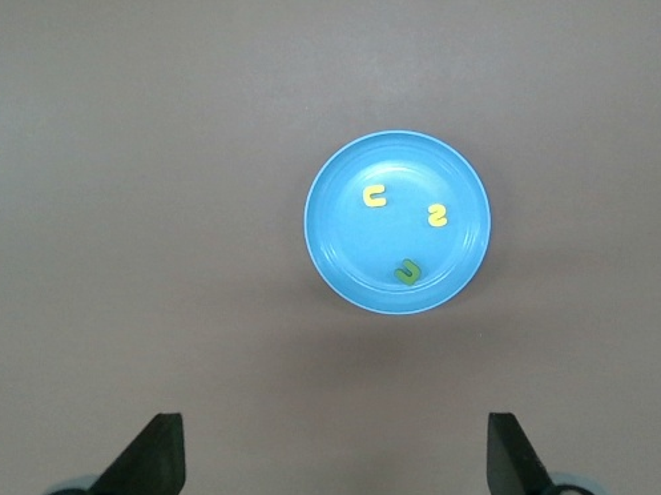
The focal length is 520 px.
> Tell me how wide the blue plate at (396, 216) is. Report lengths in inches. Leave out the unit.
7.7
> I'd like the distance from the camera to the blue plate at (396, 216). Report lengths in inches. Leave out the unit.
22.3
